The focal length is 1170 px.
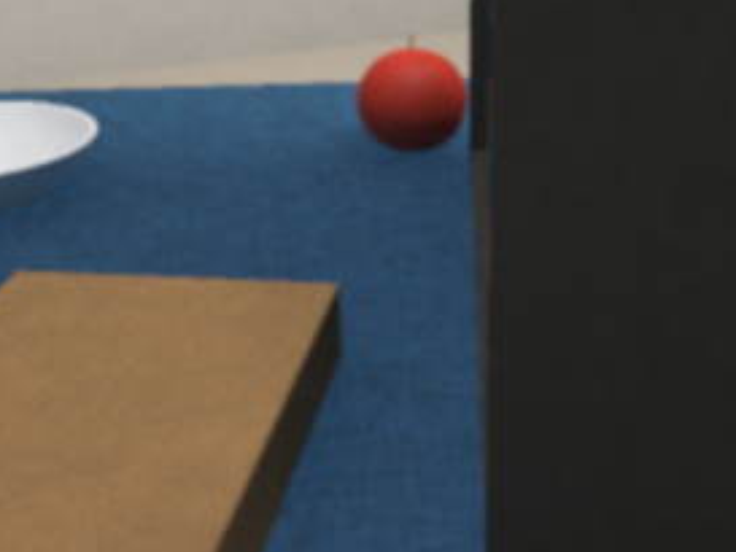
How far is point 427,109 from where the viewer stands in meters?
0.64

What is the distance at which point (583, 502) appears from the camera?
1.039 feet

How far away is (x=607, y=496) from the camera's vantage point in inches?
12.42

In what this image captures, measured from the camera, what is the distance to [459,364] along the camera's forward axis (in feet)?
1.47
